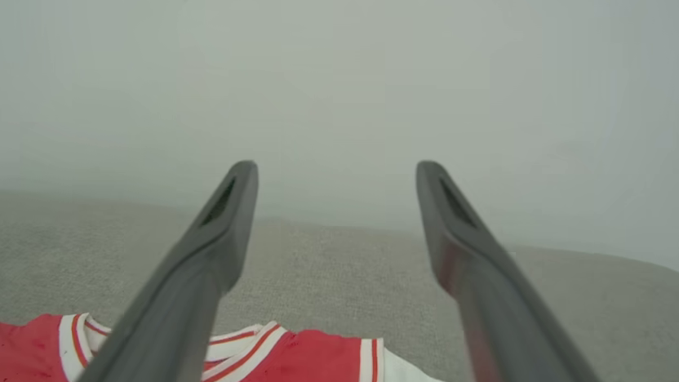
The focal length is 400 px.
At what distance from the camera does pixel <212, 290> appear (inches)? It's about 3.2in away.
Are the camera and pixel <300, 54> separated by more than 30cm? Yes
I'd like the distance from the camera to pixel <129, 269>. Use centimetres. That's 37.4cm.
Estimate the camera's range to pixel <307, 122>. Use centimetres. I'd say 59.1cm.
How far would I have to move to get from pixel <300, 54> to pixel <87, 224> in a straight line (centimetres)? About 34.3cm, straight-line.
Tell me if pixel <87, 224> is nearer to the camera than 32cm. No
